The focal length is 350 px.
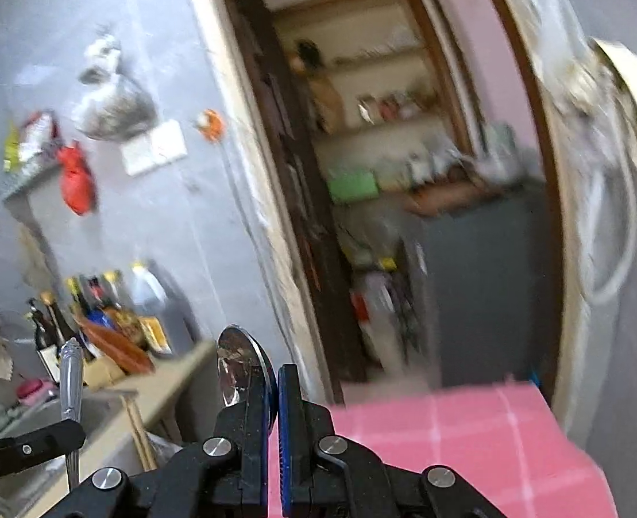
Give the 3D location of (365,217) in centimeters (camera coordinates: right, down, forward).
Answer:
(27.6, -24.3, 204.3)

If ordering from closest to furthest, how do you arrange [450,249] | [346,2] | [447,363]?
[450,249]
[447,363]
[346,2]

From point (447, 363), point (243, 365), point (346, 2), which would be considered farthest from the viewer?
point (346, 2)

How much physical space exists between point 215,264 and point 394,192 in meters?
1.36

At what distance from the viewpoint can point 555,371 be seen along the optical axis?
32.25 inches

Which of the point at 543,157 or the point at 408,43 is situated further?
the point at 408,43

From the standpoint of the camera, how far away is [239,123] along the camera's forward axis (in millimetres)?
714

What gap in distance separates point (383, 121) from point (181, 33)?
1.38 meters

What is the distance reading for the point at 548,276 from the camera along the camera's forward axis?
1042 millimetres

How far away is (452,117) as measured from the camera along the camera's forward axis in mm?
1705

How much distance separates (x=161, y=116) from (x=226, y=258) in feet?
1.23

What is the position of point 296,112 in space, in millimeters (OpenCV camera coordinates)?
(-81, -646, 1470)

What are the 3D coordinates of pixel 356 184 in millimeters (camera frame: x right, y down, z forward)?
(204, -388, 1836)

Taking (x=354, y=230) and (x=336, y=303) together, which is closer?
(x=336, y=303)

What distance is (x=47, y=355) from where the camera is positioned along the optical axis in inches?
27.84

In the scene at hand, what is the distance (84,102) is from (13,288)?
1.912 feet

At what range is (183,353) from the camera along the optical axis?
31.22 inches

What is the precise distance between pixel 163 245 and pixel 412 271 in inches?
40.12

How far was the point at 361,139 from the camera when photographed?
77.40 inches

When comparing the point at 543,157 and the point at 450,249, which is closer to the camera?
the point at 543,157

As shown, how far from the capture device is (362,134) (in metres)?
1.96

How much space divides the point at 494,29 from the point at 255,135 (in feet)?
3.39

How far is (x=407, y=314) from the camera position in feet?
5.71
